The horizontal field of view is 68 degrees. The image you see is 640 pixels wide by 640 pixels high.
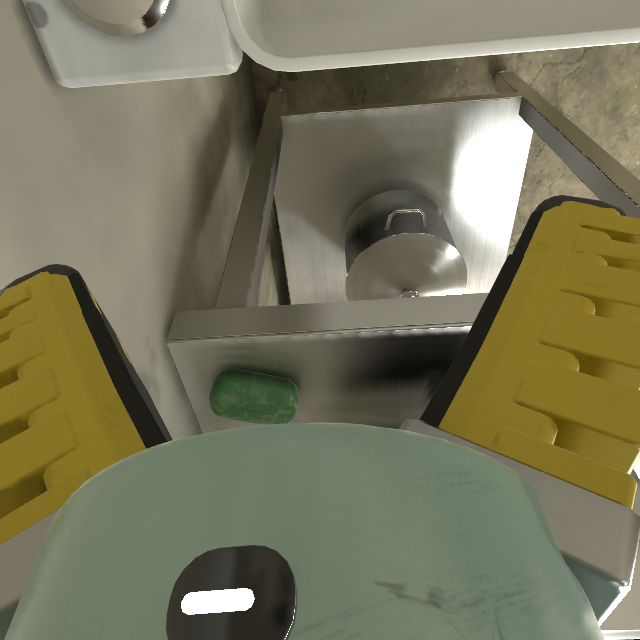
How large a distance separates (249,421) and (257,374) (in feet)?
0.165

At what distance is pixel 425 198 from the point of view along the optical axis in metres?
1.027

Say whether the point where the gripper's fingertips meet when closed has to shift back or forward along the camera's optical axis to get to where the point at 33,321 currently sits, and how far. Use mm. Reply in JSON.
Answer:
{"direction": "back", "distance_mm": 23}

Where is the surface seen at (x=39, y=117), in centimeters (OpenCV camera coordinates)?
(-16.4, -11.9, 27.9)

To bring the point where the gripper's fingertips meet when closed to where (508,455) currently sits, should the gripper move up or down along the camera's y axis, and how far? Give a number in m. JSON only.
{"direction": "down", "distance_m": 0.024}

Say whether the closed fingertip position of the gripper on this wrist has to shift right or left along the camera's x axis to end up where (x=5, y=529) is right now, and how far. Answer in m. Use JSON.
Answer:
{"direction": "left", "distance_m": 0.037}

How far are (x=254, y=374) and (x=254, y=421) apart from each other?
5.0 cm

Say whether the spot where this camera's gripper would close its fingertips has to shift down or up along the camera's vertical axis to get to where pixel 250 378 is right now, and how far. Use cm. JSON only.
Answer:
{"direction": "down", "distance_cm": 6.3}

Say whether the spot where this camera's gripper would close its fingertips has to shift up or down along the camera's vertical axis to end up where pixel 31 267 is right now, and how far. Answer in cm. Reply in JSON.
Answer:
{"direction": "up", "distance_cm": 2.1}

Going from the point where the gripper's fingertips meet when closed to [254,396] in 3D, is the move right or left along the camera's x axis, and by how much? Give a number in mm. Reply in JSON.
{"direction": "left", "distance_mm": 58}

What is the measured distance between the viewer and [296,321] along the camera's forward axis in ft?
1.473

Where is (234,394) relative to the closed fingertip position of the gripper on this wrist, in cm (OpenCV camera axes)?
(-7.7, 7.7, 32.9)

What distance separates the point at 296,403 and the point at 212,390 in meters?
0.081

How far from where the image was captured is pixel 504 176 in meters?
1.019

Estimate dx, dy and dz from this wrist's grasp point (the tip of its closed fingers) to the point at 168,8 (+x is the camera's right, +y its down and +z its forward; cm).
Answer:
(-8.0, -16.3, 14.3)

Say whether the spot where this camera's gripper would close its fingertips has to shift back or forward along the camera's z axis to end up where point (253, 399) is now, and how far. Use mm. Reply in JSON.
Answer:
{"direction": "forward", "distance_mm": 333}

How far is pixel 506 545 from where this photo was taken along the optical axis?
0.141 ft

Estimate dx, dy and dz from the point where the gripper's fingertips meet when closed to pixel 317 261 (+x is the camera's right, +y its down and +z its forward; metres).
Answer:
(-0.003, -0.135, 1.043)

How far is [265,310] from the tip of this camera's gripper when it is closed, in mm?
350

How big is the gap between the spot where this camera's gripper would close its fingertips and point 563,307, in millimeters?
59
